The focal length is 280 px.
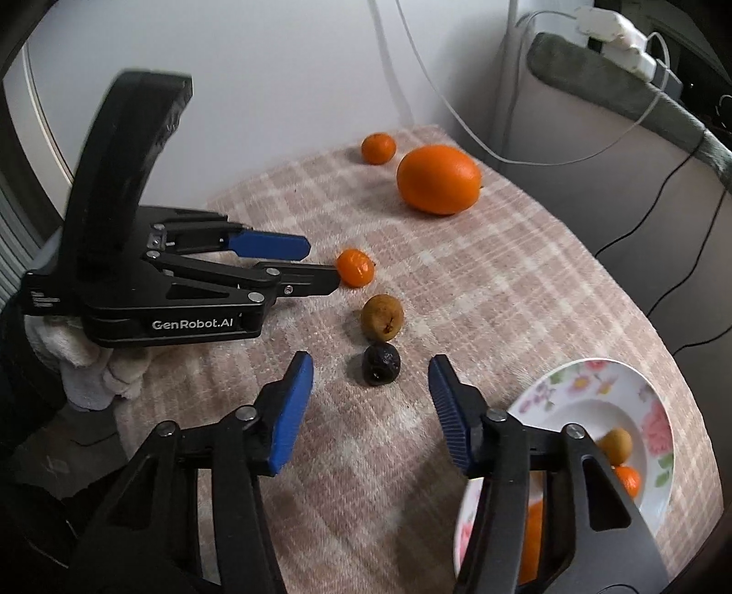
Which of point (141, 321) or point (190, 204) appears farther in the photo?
point (190, 204)

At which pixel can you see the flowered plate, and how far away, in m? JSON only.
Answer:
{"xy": [590, 379], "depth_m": 0.127}

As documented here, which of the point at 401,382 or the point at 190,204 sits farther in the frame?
the point at 190,204

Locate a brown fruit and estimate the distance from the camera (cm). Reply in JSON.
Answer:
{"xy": [382, 317], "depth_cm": 16.8}

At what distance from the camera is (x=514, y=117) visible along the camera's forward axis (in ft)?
1.192

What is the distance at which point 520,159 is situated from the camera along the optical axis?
39.9 cm

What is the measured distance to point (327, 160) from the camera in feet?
1.008

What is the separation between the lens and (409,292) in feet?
0.660

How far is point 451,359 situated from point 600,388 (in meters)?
0.106

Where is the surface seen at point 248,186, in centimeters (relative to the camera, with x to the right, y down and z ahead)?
(-13.6, -11.6, 28.4)

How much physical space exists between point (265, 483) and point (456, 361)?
0.460 feet

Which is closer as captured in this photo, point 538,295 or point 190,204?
point 538,295

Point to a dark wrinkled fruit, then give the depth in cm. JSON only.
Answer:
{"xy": [380, 364], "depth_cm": 15.4}

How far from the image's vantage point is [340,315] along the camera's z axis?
0.629 feet

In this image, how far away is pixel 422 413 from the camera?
0.153 metres

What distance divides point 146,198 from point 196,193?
0.067 m

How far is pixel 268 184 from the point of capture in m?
0.282

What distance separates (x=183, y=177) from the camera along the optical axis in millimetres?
254

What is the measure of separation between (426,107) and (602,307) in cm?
34.2

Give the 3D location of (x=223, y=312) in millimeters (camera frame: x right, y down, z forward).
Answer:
(-54, 9, 95)
